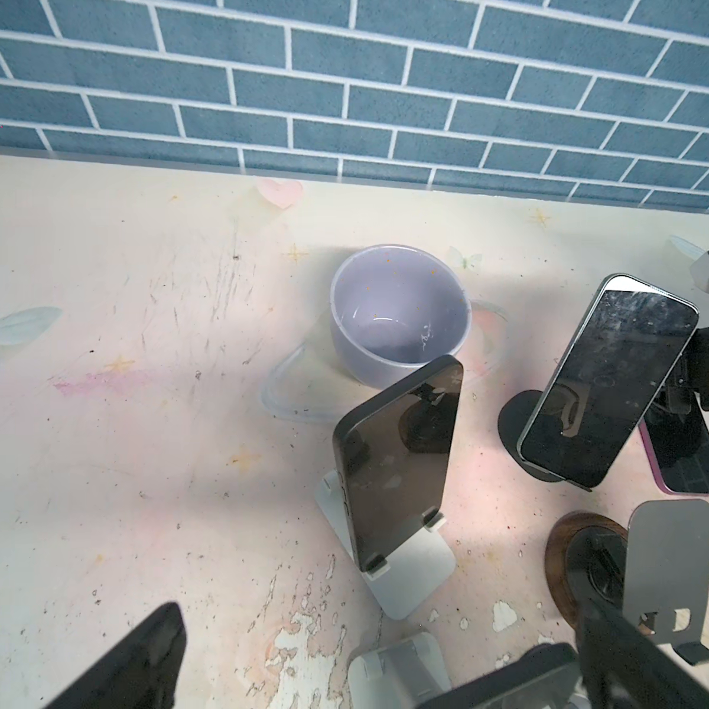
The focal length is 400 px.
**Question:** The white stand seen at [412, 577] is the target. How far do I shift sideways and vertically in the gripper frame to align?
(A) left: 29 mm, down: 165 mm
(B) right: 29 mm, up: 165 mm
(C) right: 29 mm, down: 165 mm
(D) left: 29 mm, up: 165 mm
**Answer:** (C)

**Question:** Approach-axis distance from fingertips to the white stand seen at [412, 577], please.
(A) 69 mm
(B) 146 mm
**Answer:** (B)

